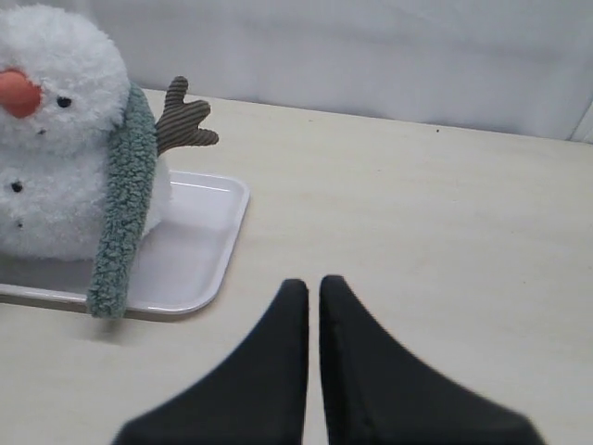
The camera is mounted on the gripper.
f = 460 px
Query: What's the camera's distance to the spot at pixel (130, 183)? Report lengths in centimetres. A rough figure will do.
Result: Somewhere near 31 centimetres.
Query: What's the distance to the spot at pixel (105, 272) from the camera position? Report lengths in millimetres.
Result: Depth: 303 millimetres.
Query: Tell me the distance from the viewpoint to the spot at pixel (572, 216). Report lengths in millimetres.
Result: Approximately 516 millimetres.
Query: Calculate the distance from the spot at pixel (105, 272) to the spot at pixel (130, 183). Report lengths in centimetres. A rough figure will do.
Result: It's about 6 centimetres.
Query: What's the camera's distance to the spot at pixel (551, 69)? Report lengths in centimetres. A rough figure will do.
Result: Approximately 64 centimetres.
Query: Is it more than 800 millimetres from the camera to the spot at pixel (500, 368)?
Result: no
